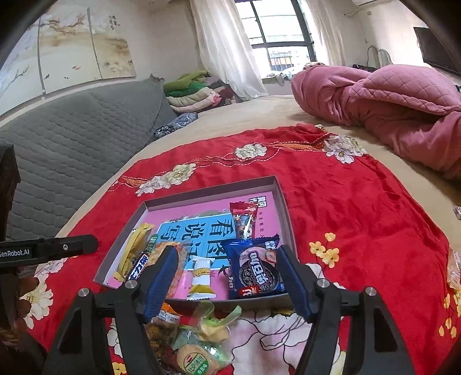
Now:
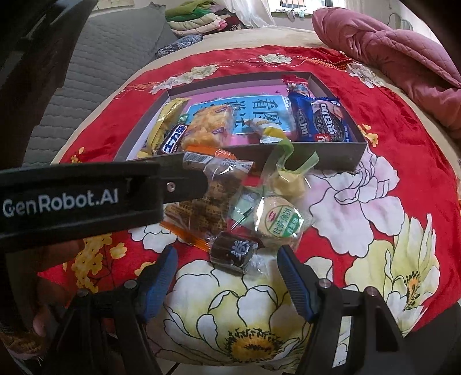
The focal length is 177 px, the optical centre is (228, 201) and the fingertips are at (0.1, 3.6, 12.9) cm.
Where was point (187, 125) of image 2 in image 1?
[148, 257]
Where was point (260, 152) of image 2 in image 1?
[188, 306]
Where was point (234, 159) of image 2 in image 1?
[167, 311]
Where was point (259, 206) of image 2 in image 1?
[182, 349]
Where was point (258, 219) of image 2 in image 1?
[179, 358]
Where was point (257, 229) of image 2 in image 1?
[179, 365]
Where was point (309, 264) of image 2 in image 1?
out of view
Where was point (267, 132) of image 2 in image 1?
[195, 289]
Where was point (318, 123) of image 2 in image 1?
[245, 277]
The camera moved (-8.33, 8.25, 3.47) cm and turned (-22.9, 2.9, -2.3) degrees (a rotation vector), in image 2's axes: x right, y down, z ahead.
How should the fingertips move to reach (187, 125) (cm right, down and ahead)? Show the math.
Match in image 1: (148, 257)
Lens distortion: too large to triangulate
Depth by eye ≈ 22.2 cm
Right of the camera ≈ -5.6 cm
Down from the camera ≈ -10.4 cm
Offset = (right, down, depth) - fingertips = (-5.6, -10.4, 22.2) - (0.1, 3.6, 12.9) = (-5.7, -14.0, 9.3) cm
If I closed now, would that point be between the fingertips? no
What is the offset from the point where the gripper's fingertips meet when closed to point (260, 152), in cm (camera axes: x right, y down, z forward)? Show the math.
Match in image 1: (188, 306)
Lens distortion: too large to triangulate
Depth by eye ≈ 15.8 cm
Right of the camera ≈ 3.0 cm
Down from the camera ≈ -4.6 cm
Offset = (right, down, depth) - fingertips = (3.0, -4.6, 15.8) - (0.1, 3.6, 12.9) = (2.9, -8.2, 2.9) cm
If I closed now, would that point be between the fingertips? no
